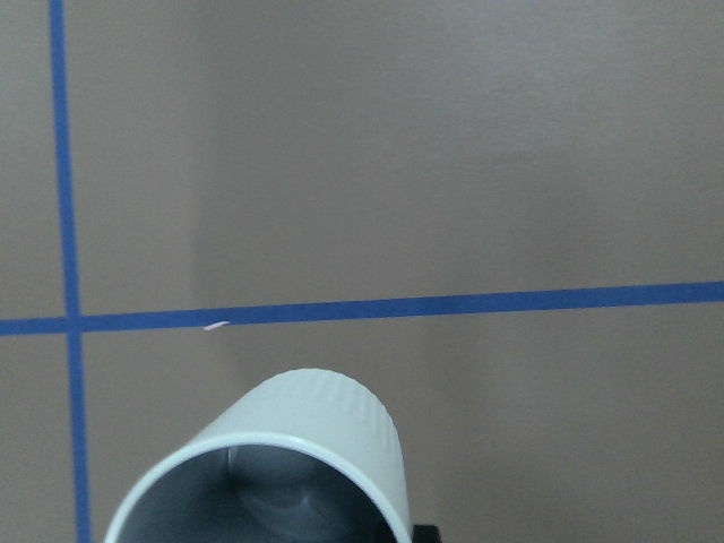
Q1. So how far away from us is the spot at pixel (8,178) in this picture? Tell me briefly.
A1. In this image, the depth of the spot at pixel (8,178) is roughly 33.4 cm.

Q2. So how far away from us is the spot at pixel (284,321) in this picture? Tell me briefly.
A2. In this image, the depth of the spot at pixel (284,321) is roughly 30.1 cm.

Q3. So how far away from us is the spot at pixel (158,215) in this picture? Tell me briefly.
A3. In this image, the depth of the spot at pixel (158,215) is roughly 31.6 cm.

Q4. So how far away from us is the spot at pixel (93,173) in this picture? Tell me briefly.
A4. In this image, the depth of the spot at pixel (93,173) is roughly 32.4 cm.

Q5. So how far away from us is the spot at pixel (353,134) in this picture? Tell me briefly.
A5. In this image, the depth of the spot at pixel (353,134) is roughly 29.6 cm.

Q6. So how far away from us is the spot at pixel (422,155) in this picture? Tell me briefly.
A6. In this image, the depth of the spot at pixel (422,155) is roughly 29.0 cm.

